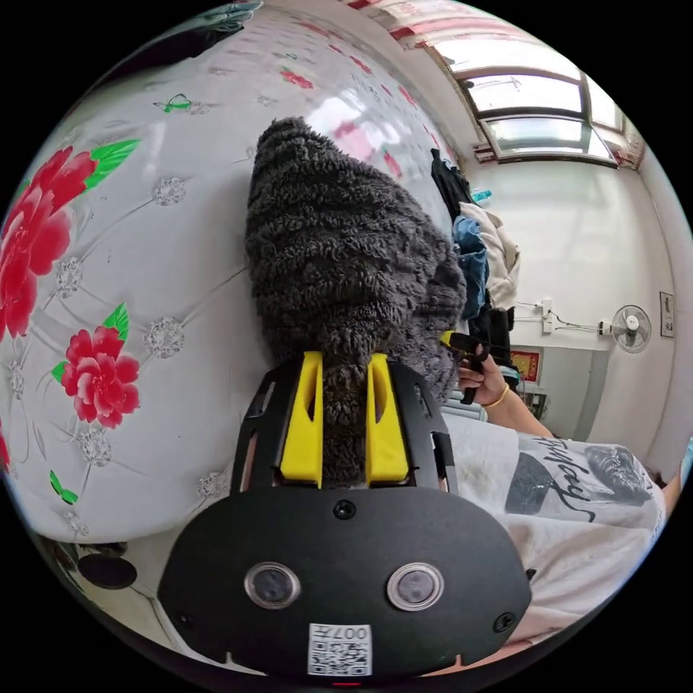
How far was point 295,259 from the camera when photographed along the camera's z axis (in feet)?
0.324

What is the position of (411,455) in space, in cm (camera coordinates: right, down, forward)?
(2.3, 3.7, 6.6)

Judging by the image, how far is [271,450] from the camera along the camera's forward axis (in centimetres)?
6.6

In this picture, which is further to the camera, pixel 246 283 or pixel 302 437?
pixel 246 283

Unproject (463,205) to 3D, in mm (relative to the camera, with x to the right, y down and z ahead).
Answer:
(532, -685, 710)

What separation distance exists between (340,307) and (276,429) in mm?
65

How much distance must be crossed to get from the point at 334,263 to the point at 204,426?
13.3 centimetres

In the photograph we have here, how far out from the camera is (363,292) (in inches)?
3.83

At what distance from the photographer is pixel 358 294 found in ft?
0.321

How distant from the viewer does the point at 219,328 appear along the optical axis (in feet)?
0.393

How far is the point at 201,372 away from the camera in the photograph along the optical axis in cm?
11.2

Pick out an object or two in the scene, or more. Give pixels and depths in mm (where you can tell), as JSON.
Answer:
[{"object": "flowered bed cover", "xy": [123, 289]}, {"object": "window", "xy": [534, 109]}, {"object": "gray pants", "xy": [341, 266], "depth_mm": 95}, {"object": "fan", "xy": [629, 328]}]

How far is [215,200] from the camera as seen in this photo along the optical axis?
0.101 m

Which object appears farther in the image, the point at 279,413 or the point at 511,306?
the point at 511,306

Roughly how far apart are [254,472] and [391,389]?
0.068 meters

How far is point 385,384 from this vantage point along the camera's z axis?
0.095 meters

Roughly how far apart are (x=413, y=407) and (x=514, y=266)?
3.426ft
